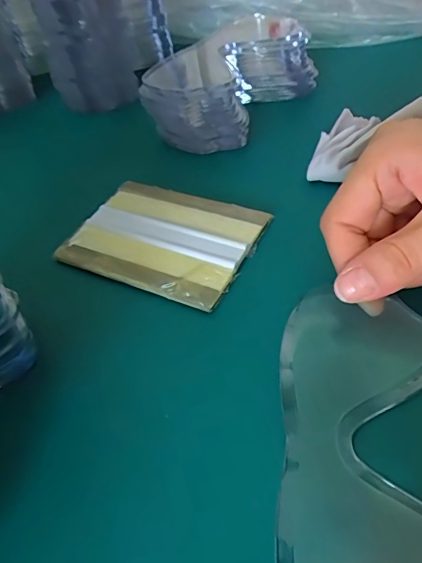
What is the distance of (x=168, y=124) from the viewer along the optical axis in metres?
0.297

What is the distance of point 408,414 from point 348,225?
80 mm

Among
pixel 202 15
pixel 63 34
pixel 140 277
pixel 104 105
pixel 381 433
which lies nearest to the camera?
pixel 381 433

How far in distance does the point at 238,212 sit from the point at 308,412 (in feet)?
0.410

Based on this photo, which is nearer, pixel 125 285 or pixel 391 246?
pixel 391 246

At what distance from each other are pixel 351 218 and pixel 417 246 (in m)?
0.031

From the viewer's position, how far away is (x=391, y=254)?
6.92 inches

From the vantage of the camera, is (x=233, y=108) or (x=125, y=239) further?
(x=233, y=108)

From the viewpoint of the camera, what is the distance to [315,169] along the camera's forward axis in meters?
0.261

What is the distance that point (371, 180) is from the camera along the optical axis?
18.3 centimetres

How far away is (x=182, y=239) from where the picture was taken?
9.51 inches

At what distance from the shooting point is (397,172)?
0.179 metres

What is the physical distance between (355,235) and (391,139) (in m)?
0.041

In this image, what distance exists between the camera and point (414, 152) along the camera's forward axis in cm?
17.4

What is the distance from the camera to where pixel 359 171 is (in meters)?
0.186

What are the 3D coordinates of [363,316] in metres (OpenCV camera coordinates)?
(0.065, 0.015, 0.190)

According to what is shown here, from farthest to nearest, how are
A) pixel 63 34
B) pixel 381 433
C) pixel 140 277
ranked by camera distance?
pixel 63 34, pixel 140 277, pixel 381 433

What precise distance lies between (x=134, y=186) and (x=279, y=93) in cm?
14.2

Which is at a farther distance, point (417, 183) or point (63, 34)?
point (63, 34)

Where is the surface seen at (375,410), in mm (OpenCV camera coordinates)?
(62, 49, 168)

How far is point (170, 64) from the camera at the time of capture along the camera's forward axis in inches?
12.31

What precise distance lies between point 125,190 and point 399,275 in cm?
17.3

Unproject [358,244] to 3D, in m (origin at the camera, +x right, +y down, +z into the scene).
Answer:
(0.064, -0.016, 0.193)
